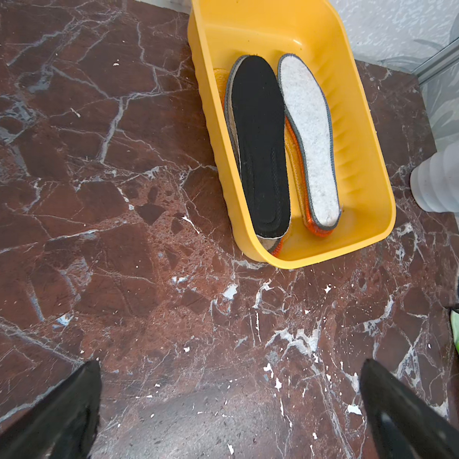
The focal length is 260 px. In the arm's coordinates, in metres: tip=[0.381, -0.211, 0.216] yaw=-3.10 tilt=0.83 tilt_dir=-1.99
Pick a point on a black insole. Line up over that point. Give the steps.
Black insole: at (257, 104)
Spot straight below the gripper: (149, 326)
Offset right in the image ≈ 0.112 m
Offset up in the image ≈ 0.259 m
Image right, in the arm's axes = (cos(yaw), sin(yaw)) = (cos(-3.10), sin(-3.10)) = (-0.999, -0.042)
Image up, in the arm's axes = (-sin(yaw), cos(yaw)) = (0.042, -0.999)
Move = offset right × image right + offset up × image up = 0.112 × (-0.999, -0.042) + 0.259 × (0.042, -0.999) = (-0.101, -0.263) m
New position = tip + move = (0.381, -0.211) + (-0.101, -0.263) = (0.280, -0.474) m
Length of the move = √((-0.101)² + (-0.263)²) = 0.282 m
Lined up before the move (within 0.02 m)? 0.282 ≥ 0.02, so no
